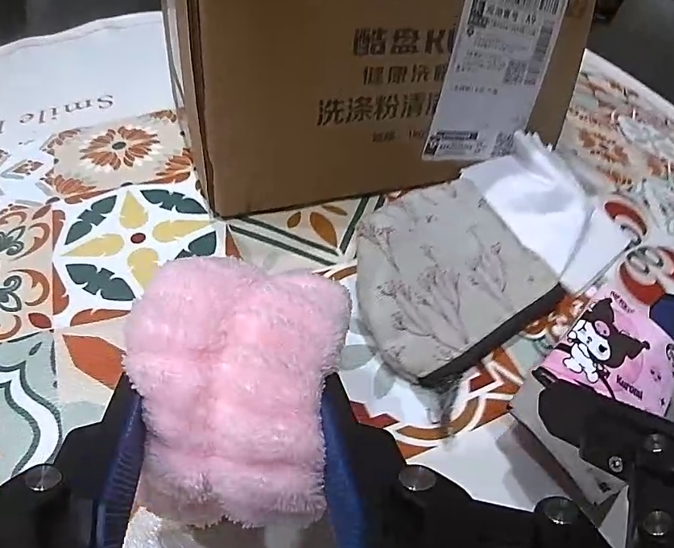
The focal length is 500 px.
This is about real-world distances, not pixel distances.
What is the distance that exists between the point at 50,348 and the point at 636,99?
595 mm

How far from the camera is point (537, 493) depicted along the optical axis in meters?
0.158

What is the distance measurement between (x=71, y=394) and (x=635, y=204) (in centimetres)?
35.6

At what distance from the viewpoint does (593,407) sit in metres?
0.126

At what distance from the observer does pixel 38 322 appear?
184 mm

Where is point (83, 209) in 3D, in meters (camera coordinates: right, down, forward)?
(-0.136, -0.035, 0.241)

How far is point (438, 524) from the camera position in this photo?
0.071m

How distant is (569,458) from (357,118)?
170mm

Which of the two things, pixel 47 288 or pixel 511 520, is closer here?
pixel 511 520

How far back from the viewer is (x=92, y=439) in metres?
0.082

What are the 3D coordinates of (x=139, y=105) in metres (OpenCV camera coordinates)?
(-0.143, -0.126, 0.332)

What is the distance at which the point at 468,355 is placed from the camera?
0.624 feet

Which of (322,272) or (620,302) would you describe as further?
(322,272)

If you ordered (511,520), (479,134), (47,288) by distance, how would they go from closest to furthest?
(511,520), (47,288), (479,134)

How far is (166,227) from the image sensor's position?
0.236 meters

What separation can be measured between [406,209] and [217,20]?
0.114m

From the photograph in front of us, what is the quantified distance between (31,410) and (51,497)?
115mm

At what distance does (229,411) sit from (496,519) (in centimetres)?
5.8

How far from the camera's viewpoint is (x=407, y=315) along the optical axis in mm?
193

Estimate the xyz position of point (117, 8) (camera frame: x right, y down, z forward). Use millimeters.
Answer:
(-263, -341, 519)

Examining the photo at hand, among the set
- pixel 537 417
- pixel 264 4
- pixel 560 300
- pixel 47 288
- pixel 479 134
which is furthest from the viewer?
pixel 479 134

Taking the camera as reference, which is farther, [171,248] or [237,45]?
[171,248]

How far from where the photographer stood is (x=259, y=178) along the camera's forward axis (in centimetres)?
23.1
